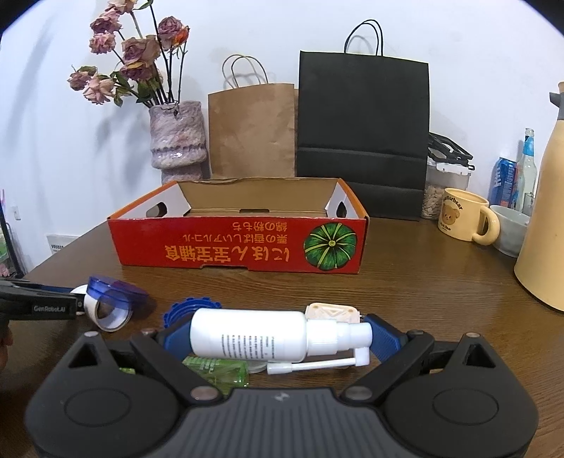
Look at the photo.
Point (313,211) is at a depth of 50 centimeters.
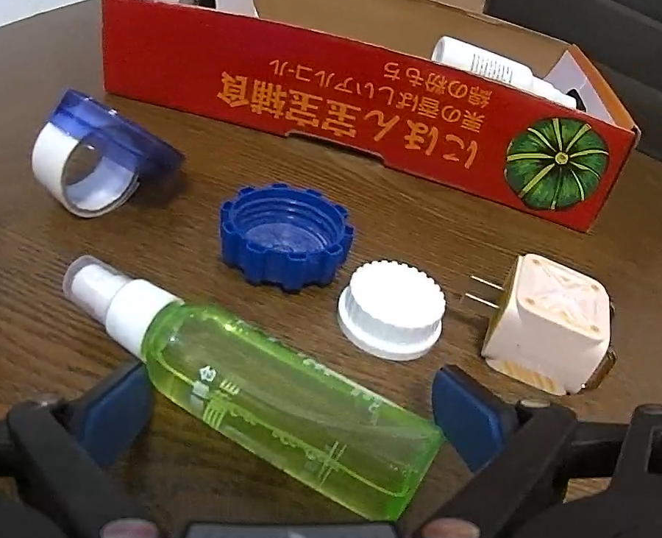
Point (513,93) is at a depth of 27 centimeters.
